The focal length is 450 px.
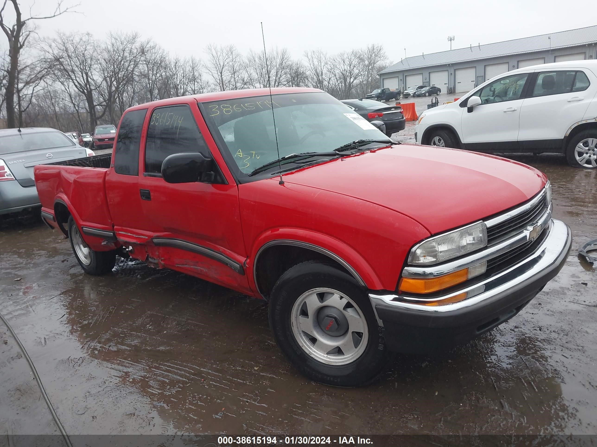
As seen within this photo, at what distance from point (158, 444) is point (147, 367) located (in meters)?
0.84

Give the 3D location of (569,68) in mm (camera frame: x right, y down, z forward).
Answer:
(4448, -2550, 7410)

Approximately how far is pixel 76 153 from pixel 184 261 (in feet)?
19.8

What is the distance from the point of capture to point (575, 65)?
739cm

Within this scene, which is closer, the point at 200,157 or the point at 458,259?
the point at 458,259

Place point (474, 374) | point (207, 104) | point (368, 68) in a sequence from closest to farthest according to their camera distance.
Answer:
point (474, 374) < point (207, 104) < point (368, 68)

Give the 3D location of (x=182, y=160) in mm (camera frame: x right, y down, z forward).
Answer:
(-751, -404, 2912)

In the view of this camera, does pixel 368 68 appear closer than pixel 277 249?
No

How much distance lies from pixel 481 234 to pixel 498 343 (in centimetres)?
111

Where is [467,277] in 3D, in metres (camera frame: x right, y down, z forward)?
(0.87, 0.28, 2.34)

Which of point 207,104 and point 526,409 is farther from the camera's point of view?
point 207,104

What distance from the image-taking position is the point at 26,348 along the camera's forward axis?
3.67 m

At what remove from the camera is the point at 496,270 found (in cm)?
247

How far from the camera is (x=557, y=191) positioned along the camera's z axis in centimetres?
642

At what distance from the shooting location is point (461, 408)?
247 cm

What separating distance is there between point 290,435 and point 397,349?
29.1 inches

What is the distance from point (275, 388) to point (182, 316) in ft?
4.74

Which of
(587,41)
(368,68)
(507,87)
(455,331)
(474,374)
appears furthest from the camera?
(368,68)

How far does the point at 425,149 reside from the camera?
3.53 meters

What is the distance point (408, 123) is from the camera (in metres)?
20.2

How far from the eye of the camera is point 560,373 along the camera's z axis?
268 cm

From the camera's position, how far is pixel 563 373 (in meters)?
2.67

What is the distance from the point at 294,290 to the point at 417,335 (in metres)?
0.77
